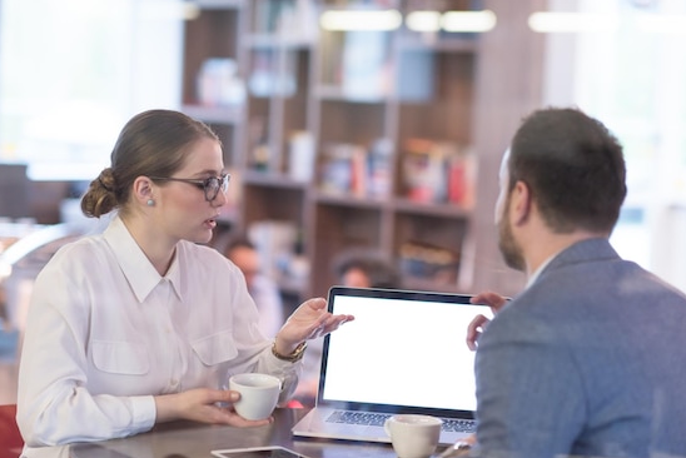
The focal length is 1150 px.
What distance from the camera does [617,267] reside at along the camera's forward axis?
1.42 meters

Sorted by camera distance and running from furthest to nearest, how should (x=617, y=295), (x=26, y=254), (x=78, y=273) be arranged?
(x=26, y=254) > (x=78, y=273) > (x=617, y=295)

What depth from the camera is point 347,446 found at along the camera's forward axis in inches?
68.9

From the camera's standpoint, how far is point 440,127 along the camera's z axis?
5160mm

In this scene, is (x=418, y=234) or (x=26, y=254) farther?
(x=418, y=234)

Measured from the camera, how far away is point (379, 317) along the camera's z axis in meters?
1.90

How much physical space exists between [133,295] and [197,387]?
0.68 ft

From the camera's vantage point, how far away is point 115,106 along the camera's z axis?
11.8 ft

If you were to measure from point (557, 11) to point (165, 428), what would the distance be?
309cm

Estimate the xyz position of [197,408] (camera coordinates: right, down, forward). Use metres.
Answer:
(-0.23, 0.28, 1.78)

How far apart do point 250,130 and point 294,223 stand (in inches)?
20.3

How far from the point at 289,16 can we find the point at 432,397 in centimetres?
396

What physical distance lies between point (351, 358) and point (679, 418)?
646 millimetres

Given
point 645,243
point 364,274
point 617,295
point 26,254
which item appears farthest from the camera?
point 645,243

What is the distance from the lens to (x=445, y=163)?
488 cm

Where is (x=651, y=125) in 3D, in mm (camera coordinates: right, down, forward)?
(1393, -466, 5174)

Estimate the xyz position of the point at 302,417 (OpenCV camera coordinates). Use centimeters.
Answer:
(-7, 31, 189)

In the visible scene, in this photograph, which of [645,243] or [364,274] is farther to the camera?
[645,243]

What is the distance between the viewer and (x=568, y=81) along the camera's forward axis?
178 inches

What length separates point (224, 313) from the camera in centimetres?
209

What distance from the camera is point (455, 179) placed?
16.0ft

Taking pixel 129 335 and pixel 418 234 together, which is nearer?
pixel 129 335

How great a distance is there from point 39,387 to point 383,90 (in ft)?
11.7
